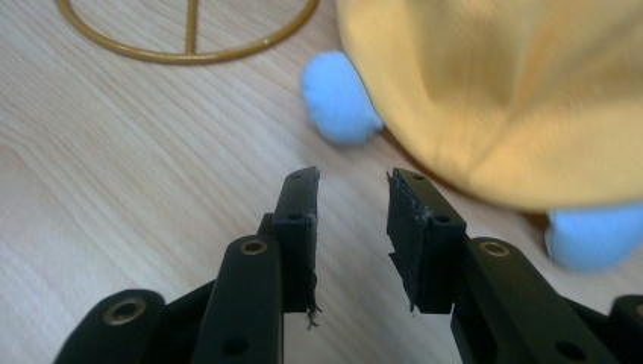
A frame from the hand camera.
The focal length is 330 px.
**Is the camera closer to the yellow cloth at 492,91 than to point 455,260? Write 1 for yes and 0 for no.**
0

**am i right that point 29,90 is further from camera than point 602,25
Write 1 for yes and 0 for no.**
1

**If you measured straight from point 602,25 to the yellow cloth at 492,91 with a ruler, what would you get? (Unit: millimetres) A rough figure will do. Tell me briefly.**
39 millimetres

